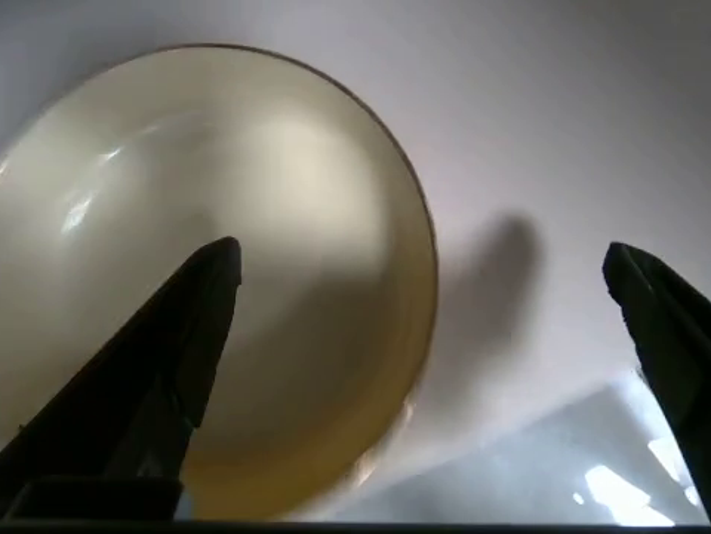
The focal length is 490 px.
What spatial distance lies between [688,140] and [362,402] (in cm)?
15.5

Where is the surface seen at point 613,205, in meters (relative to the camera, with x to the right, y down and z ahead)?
(0.098, -0.023, 0.176)

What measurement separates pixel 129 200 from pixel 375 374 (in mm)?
116

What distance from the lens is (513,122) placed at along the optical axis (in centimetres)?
18.6

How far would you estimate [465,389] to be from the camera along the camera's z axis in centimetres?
18.0

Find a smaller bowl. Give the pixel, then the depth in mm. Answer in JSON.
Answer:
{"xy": [289, 223], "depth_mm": 186}

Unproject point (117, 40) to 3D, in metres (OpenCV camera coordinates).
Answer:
(-0.105, -0.101, 0.222)

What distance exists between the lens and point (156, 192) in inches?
7.60

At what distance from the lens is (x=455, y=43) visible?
0.194m

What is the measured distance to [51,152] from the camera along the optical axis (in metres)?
0.187

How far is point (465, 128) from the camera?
189 millimetres

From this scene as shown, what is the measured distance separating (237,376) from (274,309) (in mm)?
28

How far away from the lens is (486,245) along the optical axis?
18.2cm

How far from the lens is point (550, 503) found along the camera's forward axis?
0.172 meters

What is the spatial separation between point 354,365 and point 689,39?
0.176m
